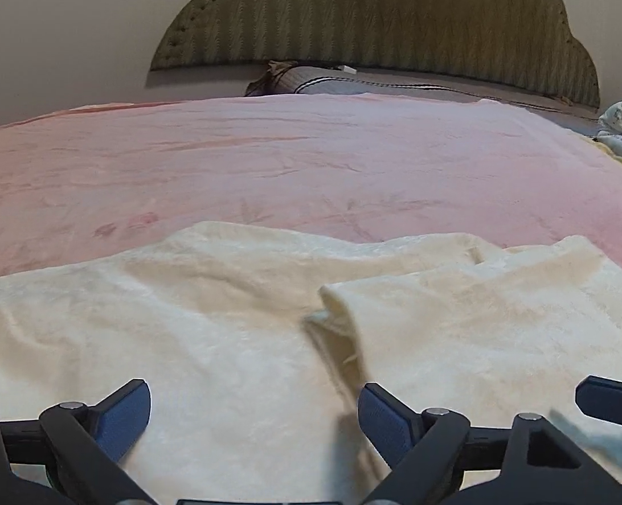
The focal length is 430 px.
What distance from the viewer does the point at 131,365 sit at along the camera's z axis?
159 mm

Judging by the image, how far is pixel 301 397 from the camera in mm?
160

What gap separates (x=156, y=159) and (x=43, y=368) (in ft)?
0.933

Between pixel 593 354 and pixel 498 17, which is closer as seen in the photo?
pixel 593 354

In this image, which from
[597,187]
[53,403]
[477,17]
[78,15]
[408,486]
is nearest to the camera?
[408,486]

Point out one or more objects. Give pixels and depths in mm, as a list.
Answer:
- pink bedspread [265, 174]: 374 mm
- green padded headboard [379, 15]: 1299 mm

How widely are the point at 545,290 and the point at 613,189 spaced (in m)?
0.359

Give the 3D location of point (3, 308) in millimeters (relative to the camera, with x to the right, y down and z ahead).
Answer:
(-148, 25, 166)

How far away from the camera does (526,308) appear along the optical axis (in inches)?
8.48

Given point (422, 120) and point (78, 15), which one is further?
point (78, 15)

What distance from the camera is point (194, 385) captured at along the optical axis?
15.7 cm

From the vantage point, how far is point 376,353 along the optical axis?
0.540ft

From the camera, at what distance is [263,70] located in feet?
4.317

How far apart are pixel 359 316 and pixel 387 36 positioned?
56.58 inches

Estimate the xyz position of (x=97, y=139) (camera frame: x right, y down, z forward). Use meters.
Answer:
(-0.241, -0.136, 0.434)

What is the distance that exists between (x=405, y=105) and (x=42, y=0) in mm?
1177

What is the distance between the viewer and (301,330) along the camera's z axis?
7.57 inches

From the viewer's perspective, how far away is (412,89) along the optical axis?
1.121 metres
